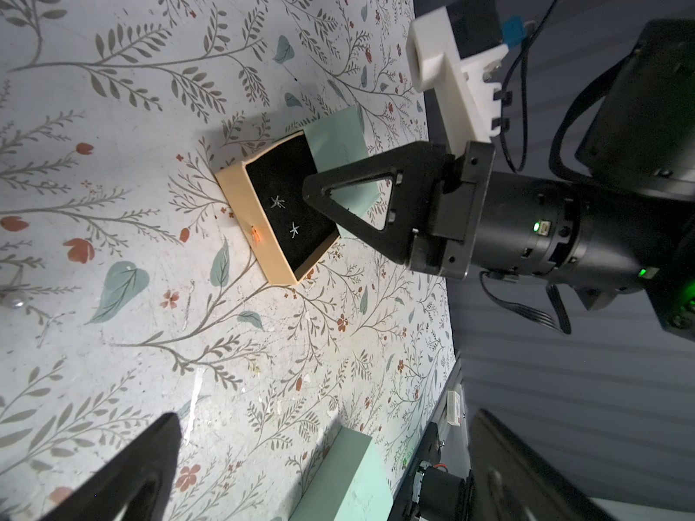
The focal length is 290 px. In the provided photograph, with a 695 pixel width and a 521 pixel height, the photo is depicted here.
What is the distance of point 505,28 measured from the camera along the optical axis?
17.6 cm

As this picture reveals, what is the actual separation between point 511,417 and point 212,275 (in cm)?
72.8

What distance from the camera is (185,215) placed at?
0.567 feet

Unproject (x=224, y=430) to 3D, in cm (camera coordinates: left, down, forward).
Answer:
(8.3, 10.8, 19.0)

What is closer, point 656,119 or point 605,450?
point 656,119

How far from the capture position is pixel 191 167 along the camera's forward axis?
7.01 inches

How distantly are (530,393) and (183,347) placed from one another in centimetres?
70.0

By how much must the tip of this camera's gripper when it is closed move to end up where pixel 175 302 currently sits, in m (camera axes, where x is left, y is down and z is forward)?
(0.095, -0.027, 0.071)

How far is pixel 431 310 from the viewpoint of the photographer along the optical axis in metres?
0.545

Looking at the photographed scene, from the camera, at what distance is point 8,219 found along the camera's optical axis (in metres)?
0.110

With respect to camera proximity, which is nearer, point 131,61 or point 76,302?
point 76,302

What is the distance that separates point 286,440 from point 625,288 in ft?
0.804

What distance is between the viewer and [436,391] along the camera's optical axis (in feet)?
1.807

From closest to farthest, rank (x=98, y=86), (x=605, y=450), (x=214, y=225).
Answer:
1. (x=98, y=86)
2. (x=214, y=225)
3. (x=605, y=450)

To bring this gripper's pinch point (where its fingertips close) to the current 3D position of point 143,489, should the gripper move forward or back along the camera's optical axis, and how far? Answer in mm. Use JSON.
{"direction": "back", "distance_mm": 22}

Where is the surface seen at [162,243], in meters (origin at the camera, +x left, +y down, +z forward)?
(0.108, -0.009, 0.161)

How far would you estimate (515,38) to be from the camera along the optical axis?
17.8 cm

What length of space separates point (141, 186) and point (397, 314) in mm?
348

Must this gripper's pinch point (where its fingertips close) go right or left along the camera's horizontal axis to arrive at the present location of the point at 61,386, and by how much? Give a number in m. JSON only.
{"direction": "left", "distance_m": 0.122}

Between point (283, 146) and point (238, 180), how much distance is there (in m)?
0.044

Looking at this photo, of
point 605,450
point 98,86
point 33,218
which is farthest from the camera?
point 605,450

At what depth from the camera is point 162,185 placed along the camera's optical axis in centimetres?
16.2

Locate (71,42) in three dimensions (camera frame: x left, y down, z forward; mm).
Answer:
(133, -99, 129)

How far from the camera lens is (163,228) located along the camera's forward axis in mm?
162

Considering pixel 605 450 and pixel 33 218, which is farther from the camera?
pixel 605 450

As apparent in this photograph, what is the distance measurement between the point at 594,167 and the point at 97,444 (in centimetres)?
27.5

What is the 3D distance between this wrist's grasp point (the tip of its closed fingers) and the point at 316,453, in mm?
210
